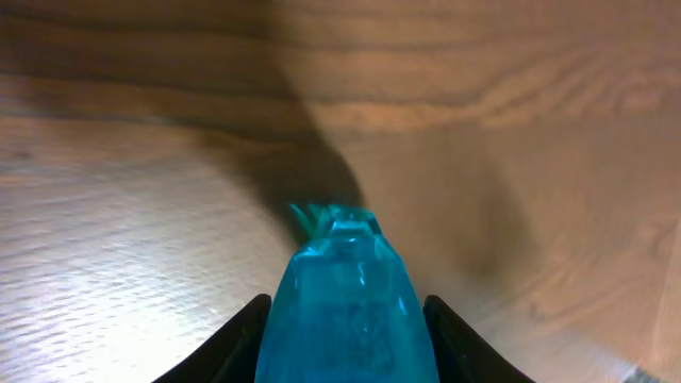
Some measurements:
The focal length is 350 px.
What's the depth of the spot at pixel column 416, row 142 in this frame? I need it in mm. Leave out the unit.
211
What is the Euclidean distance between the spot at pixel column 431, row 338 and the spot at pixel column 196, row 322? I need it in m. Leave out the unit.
0.127
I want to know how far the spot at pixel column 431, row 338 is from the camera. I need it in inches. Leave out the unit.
3.2
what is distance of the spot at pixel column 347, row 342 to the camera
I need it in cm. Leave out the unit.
8.1
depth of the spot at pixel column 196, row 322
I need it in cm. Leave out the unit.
16.4
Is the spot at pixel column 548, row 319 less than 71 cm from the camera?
yes
